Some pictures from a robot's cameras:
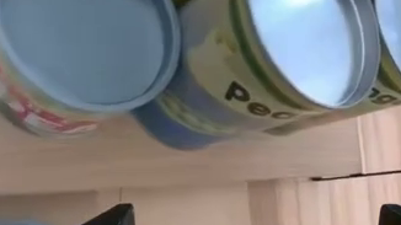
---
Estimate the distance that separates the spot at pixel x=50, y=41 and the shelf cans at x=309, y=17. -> 9.0 cm
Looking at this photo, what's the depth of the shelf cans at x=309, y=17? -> 14.6 cm
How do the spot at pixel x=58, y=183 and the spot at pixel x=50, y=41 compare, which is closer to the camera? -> the spot at pixel x=50, y=41
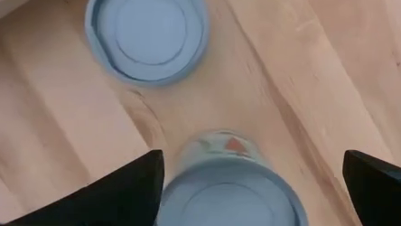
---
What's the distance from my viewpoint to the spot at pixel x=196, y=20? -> 15.7 cm
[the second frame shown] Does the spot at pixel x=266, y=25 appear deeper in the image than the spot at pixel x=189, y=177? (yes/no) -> yes
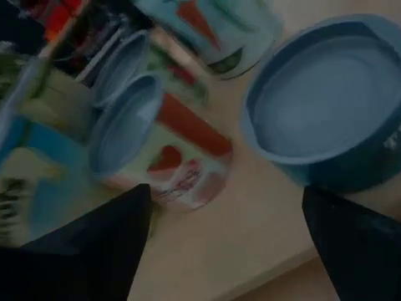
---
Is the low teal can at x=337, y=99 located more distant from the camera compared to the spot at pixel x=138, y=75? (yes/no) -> no
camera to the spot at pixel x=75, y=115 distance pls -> 19.3 cm
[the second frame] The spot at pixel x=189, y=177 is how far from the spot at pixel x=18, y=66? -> 14.3 cm
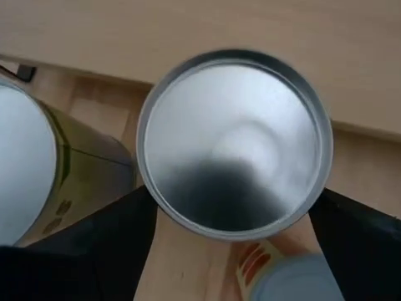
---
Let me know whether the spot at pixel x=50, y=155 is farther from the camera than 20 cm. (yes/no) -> no
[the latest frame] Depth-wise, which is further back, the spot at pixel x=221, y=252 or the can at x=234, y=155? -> the spot at pixel x=221, y=252
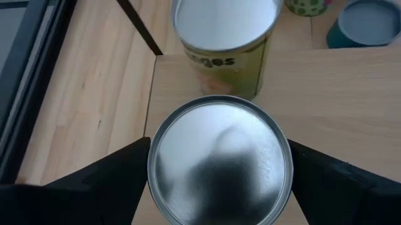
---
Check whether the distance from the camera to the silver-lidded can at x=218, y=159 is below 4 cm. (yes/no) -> no
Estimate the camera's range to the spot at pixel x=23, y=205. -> 3.6 cm
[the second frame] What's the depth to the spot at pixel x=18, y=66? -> 19.4 cm
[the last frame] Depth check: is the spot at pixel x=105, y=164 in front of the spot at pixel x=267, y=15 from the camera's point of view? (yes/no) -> yes
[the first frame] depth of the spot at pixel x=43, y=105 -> 13.8 cm
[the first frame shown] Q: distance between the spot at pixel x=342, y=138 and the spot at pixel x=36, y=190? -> 21.1 cm
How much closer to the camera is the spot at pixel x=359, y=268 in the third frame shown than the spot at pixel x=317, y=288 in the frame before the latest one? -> 4.6 cm
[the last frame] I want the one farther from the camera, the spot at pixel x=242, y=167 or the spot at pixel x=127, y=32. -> the spot at pixel x=127, y=32
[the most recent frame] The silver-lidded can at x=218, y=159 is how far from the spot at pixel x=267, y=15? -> 8.3 cm
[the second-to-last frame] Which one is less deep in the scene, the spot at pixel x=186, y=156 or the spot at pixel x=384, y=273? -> the spot at pixel x=384, y=273
